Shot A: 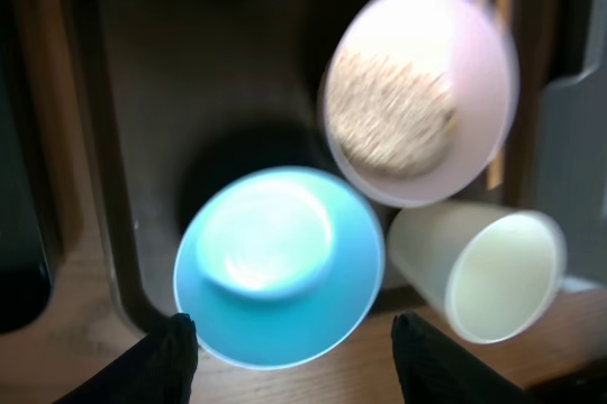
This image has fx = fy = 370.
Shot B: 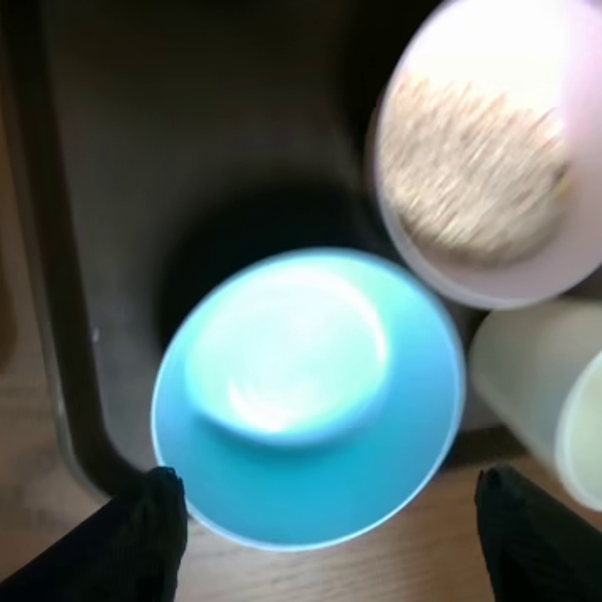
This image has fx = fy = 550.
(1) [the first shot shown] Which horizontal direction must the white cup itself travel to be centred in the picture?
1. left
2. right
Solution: 1. left
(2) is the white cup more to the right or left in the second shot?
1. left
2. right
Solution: 2. right
